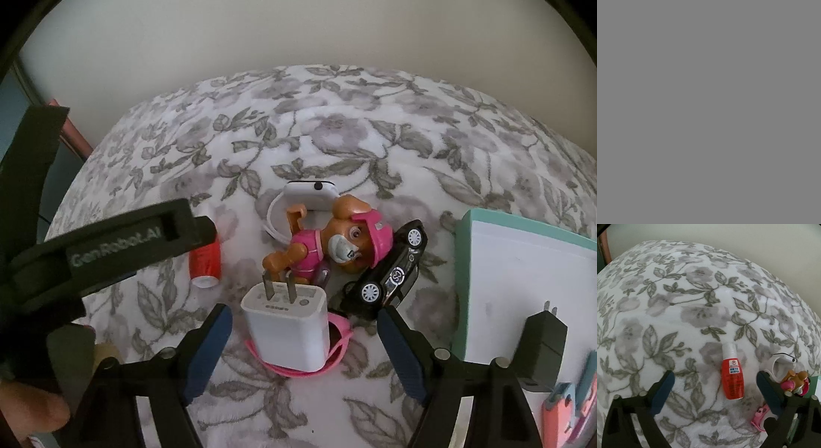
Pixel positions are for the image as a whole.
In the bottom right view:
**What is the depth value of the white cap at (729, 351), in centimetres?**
13.3 centimetres

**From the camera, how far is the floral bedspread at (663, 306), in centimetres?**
16.0 centimetres

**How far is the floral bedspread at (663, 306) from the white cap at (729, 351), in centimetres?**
12.5 centimetres

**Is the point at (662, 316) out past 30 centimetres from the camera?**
no

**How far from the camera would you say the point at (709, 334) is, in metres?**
0.153 metres

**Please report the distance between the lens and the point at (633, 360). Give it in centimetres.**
12.2 centimetres

